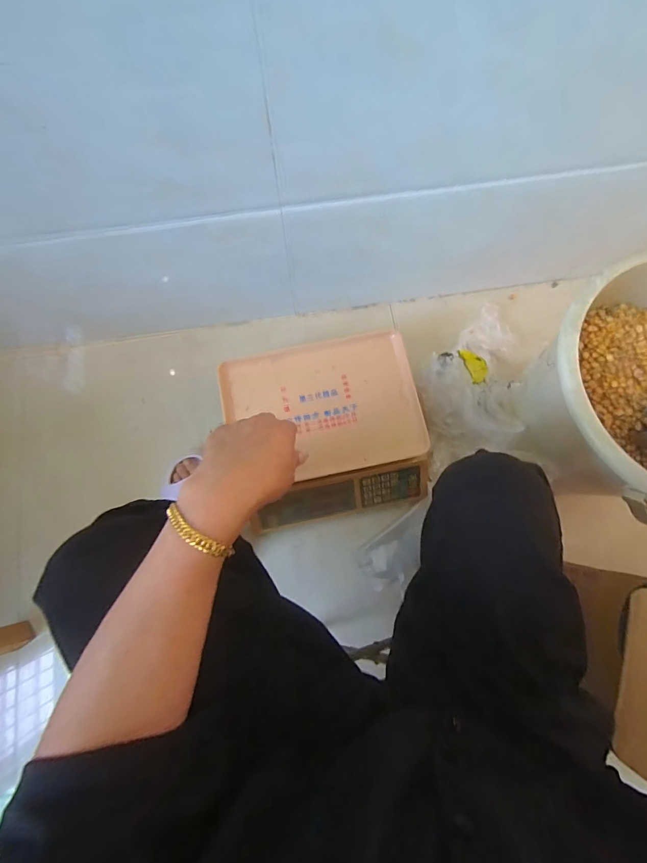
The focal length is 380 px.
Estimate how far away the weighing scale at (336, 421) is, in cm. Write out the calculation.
Edge pixels: (223, 419), (413, 376)
True size ~ 35.9 cm
Apparent size = sqrt((413 - 223)**2 + (419 - 376)**2) = 195 px
Distance = focal length * true size / apparent size = 380 * 35.9 / 195 = 70.0 cm
